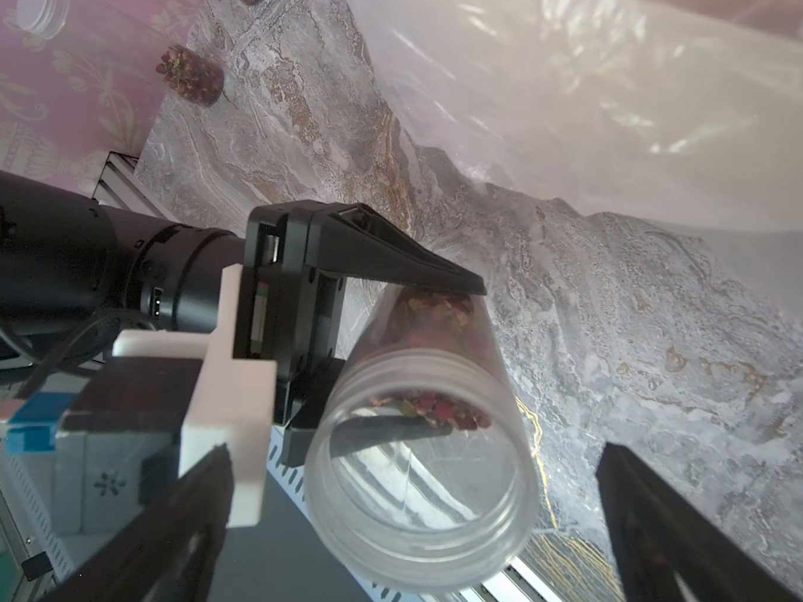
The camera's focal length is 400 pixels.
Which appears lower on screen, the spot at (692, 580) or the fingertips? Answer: The spot at (692, 580) is lower in the frame.
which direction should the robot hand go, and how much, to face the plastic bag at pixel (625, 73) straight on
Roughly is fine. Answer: Translate 2 inches to the right and 3 inches up.
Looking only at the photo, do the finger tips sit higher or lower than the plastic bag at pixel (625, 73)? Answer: In the photo, the finger tips appear lower than the plastic bag at pixel (625, 73).
